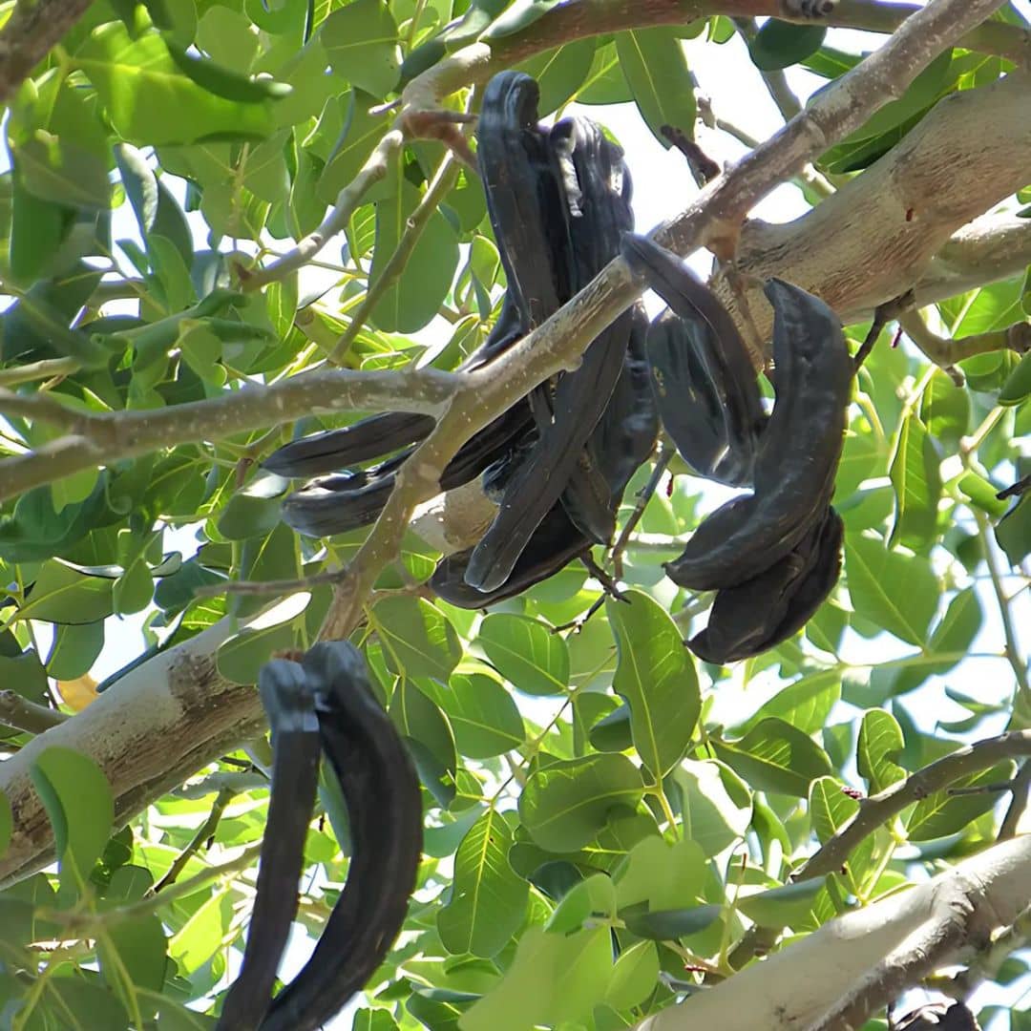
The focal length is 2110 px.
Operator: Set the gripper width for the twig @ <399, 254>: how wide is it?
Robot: 0.6 cm.
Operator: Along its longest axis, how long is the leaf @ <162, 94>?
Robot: 5.8 cm.
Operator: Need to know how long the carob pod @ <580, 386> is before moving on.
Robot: 16.1 cm.
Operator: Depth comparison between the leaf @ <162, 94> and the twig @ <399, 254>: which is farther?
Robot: The twig.
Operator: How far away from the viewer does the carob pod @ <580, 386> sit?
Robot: 70.8 cm.
